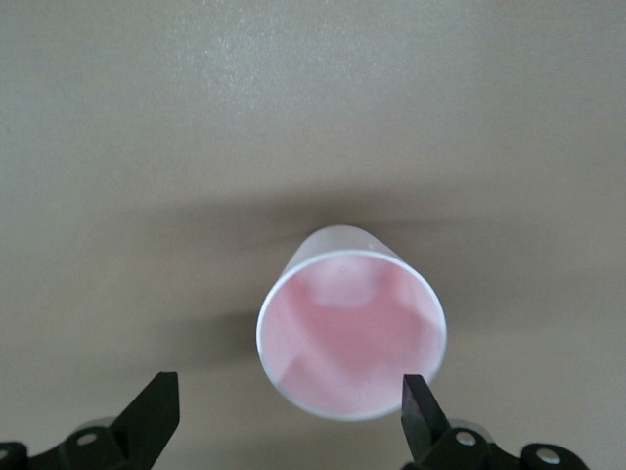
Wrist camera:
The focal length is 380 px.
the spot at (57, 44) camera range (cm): 19.4
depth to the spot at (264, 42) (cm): 19.5
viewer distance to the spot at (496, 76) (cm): 20.0
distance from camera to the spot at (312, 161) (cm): 21.1
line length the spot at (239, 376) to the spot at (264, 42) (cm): 20.1
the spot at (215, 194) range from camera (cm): 21.6
